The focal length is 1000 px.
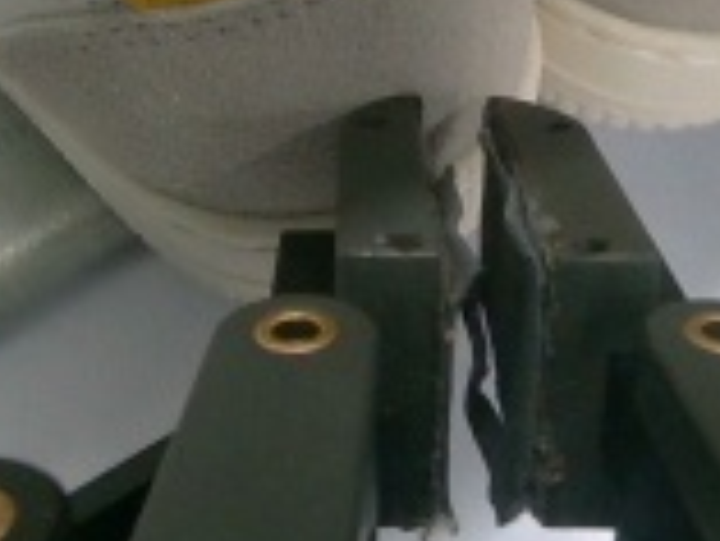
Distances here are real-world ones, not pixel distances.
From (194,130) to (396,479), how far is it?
0.179 feet

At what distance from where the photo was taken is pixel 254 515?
0.190 ft

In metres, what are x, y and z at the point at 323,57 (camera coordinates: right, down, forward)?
(-0.004, -0.024, 0.109)

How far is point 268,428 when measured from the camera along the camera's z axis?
65mm

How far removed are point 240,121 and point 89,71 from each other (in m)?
0.018

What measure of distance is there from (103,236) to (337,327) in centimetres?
8.2

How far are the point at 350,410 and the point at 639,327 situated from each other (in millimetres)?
24

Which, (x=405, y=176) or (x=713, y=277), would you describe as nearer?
(x=405, y=176)

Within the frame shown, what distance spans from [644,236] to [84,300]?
8.9cm

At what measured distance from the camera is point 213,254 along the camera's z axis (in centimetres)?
13.5

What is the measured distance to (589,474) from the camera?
83 mm

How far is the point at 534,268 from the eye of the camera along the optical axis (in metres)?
0.082

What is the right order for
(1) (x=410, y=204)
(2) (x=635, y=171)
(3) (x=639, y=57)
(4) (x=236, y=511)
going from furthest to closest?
1. (2) (x=635, y=171)
2. (3) (x=639, y=57)
3. (1) (x=410, y=204)
4. (4) (x=236, y=511)

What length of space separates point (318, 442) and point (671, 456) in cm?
2.4

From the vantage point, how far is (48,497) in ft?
0.207

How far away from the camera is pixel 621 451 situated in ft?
0.267

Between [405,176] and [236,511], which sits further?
[405,176]

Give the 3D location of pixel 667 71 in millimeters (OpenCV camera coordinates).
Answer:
(44, -28, 139)

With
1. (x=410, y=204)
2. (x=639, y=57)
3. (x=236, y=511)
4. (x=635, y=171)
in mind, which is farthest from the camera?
(x=635, y=171)

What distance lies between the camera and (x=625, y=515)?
0.082 metres

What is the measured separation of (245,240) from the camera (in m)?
0.129

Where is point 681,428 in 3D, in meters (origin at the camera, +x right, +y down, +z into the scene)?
(0.021, 0.010, 0.067)

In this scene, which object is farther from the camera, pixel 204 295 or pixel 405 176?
pixel 204 295
